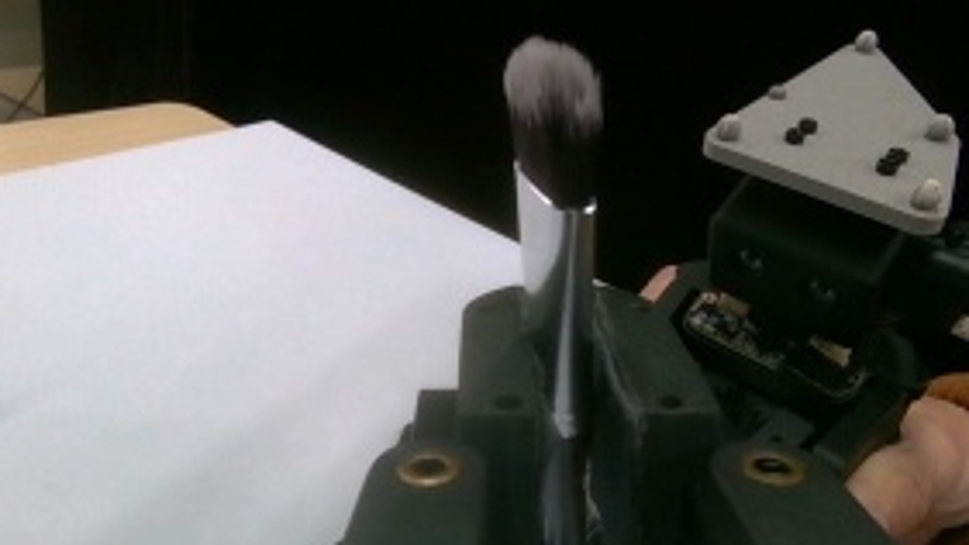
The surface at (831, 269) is 178 millimetres above the table.
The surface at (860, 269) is 180 millimetres above the table.
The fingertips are 172 millimetres off the table.
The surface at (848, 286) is 175 millimetres above the table.
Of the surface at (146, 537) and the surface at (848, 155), the surface at (146, 537) is lower.
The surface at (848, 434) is 142 millimetres above the table.
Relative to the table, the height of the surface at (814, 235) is 182 millimetres.
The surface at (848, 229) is 185 millimetres above the table.
